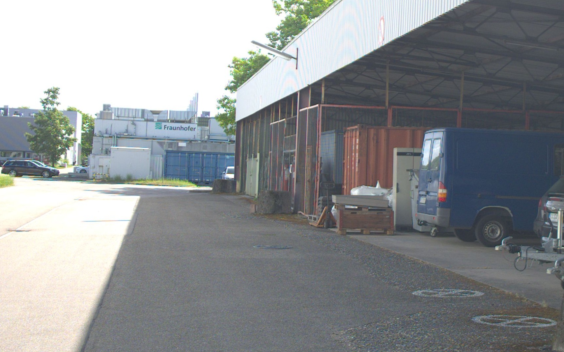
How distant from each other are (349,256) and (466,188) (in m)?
3.49

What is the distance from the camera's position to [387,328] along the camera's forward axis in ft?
35.2

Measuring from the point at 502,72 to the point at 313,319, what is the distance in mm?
28941

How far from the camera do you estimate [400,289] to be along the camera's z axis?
14.4m

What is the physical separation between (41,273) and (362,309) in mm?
5332

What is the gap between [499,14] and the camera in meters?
27.0

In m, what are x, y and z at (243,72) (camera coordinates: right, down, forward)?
(-2.46, -6.63, 72.61)

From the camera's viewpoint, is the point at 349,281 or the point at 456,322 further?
the point at 349,281

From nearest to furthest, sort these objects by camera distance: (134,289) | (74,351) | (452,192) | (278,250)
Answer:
(74,351), (134,289), (278,250), (452,192)

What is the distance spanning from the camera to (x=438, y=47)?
33.2 metres

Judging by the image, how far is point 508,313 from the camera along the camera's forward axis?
11.8 meters

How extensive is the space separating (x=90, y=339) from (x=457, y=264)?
352 inches

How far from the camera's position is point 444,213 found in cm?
2191

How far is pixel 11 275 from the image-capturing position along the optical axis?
15080 mm

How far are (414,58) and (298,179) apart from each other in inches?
237

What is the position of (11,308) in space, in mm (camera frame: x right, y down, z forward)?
(-2815, 1371, 11761)

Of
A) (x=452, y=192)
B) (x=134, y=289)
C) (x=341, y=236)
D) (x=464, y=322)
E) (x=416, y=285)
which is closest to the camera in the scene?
(x=464, y=322)

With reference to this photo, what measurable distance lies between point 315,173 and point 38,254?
15.6m

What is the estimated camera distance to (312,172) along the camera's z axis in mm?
35226

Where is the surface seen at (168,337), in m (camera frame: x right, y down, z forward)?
(-1.00, 1.42, 9.97)

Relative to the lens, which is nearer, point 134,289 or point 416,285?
point 134,289

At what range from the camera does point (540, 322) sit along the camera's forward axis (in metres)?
11.2

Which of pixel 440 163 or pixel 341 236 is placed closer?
pixel 440 163
